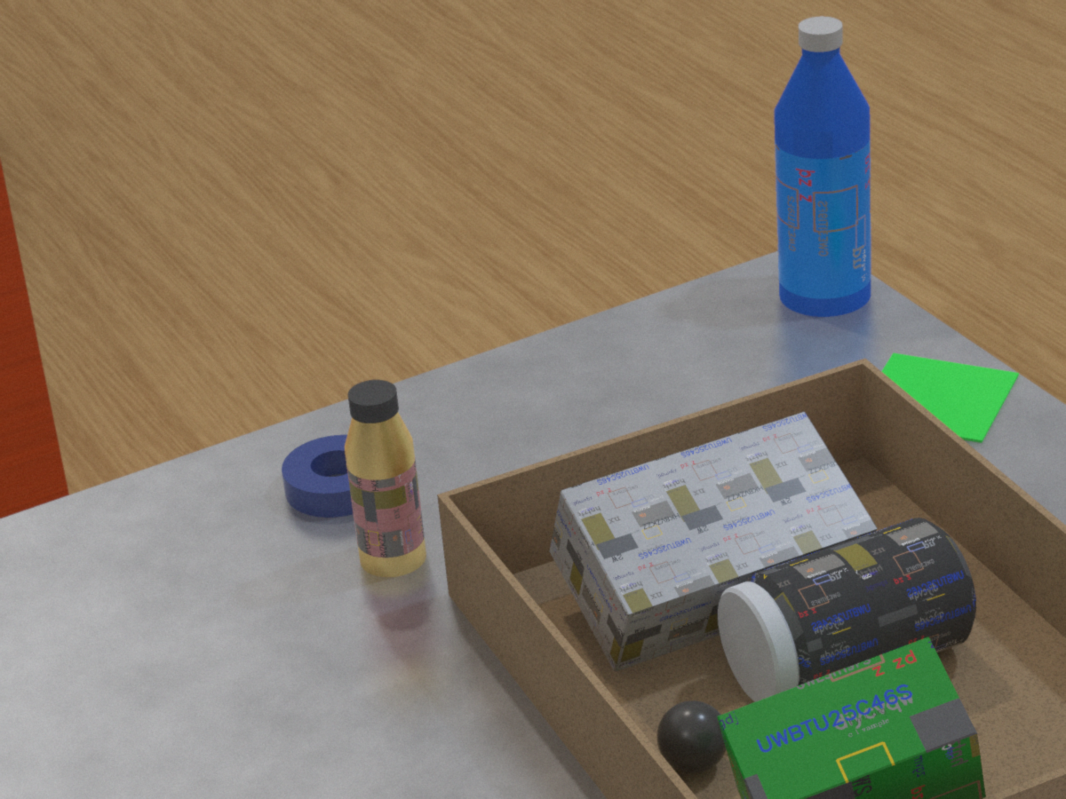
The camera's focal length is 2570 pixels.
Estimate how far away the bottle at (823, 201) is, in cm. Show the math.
Physical span ≈ 21.7 cm
Edges: (819, 17), (826, 316)
Span in the image = √((826 - 819)² + (316 - 17)²) = 299 px
Distance from the camera = focal length × physical span / span in the image = 2570 × 21.7 / 299 = 186.5 cm
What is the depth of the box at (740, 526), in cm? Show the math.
Physical span ≈ 17.8 cm
Edges: (570, 587), (852, 488)
Span in the image = √((852 - 570)² + (587 - 488)²) = 299 px
Distance from the camera = focal length × physical span / span in the image = 2570 × 17.8 / 299 = 153.0 cm
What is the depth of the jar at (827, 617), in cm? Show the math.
Physical span ≈ 14.6 cm
Edges: (725, 652), (969, 570)
Span in the image = √((969 - 725)² + (652 - 570)²) = 257 px
Distance from the camera = focal length × physical span / span in the image = 2570 × 14.6 / 257 = 146.0 cm
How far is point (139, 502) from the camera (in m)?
1.707
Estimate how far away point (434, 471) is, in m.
1.712
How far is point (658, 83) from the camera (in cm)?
436.7
